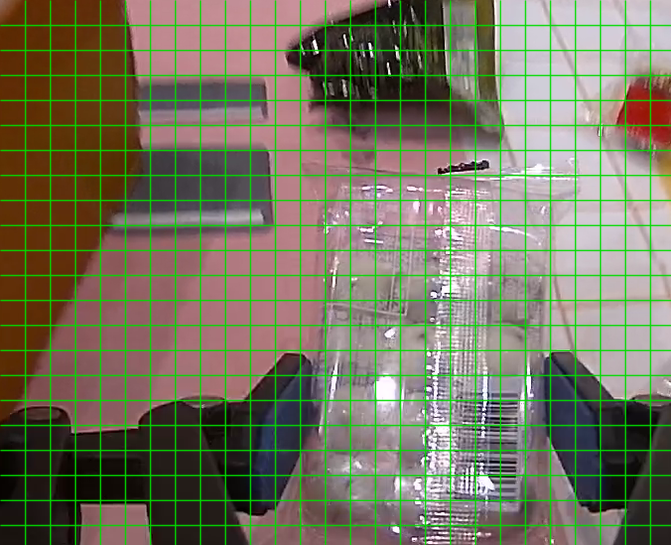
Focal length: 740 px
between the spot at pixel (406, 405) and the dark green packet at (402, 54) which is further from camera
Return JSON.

{"estimate": "dark green packet at (402, 54)"}

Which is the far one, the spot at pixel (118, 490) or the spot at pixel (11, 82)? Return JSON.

{"estimate": "spot at pixel (11, 82)"}

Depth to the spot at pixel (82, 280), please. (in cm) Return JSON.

{"estimate_cm": 25.9}

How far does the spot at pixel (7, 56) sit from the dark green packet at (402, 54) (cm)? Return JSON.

{"estimate_cm": 18.1}

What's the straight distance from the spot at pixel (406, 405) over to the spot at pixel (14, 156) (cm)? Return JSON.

{"estimate_cm": 12.5}

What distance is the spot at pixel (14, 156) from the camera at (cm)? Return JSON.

{"estimate_cm": 19.0}

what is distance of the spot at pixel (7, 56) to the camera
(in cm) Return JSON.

{"estimate_cm": 17.1}

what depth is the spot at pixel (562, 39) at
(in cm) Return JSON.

{"estimate_cm": 36.0}

